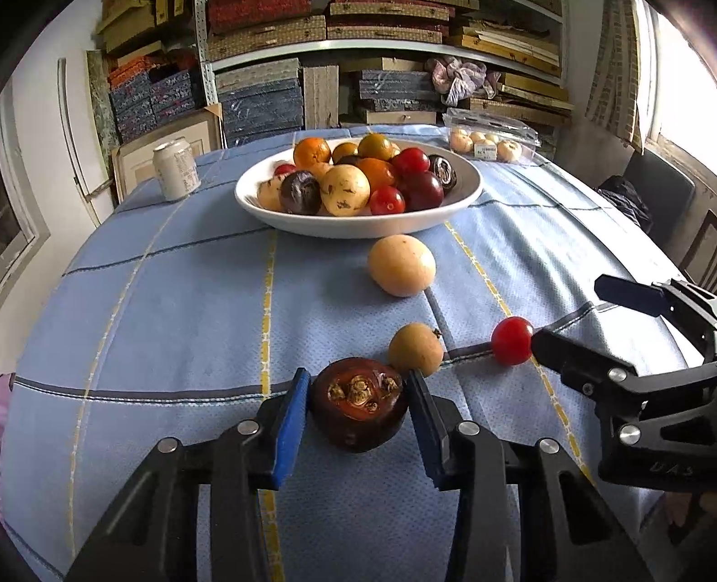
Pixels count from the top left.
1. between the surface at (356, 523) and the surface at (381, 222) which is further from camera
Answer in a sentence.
Of the two, the surface at (356, 523) and the surface at (381, 222), the farther is the surface at (381, 222).
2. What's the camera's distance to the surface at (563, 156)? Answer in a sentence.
Measured from the camera, the surface at (563, 156) is 47.9 inches away.
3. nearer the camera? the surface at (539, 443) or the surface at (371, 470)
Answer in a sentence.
Of the surface at (539, 443) and the surface at (371, 470), nearest the camera position is the surface at (539, 443).
